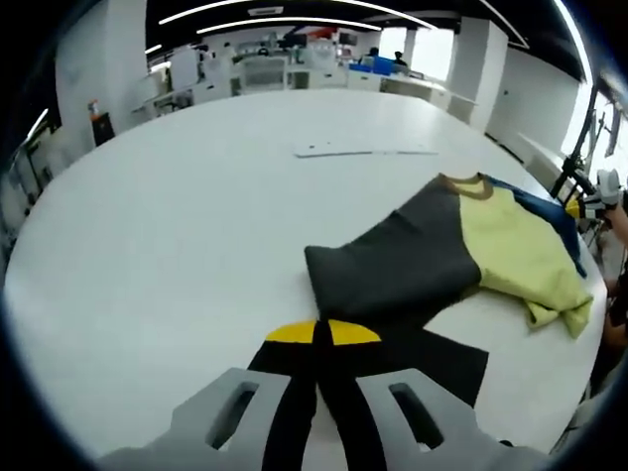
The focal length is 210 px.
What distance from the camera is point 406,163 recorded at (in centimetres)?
30.5

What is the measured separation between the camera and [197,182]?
0.262m

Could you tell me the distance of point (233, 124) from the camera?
41.9 centimetres

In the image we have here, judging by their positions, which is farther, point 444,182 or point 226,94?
point 226,94

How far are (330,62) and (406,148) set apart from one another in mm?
1975

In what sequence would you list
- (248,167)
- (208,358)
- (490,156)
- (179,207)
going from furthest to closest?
(490,156), (248,167), (179,207), (208,358)

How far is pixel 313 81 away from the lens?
1.689m

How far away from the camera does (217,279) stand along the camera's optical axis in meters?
0.168

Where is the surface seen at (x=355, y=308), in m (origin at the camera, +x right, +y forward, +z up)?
(0.029, 0.138, -0.051)

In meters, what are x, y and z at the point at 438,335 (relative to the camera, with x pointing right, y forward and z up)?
(0.099, 0.134, -0.081)

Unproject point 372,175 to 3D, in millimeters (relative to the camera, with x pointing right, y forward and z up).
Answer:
(81, 275, 84)

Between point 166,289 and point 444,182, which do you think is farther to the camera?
point 444,182

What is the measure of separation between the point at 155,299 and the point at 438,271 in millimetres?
258

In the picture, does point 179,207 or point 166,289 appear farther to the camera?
point 179,207

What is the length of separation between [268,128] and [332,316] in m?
0.389

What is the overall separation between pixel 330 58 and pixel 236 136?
196.3cm

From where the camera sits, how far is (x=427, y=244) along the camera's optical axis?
0.607 feet

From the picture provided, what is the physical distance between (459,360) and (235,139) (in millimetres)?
459

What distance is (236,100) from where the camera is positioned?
23.95 inches

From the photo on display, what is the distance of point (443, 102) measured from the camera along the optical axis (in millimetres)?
2079

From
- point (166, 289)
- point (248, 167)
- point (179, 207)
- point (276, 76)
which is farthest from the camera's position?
point (276, 76)

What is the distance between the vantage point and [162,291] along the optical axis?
15.5cm

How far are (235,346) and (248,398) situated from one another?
8.7 cm
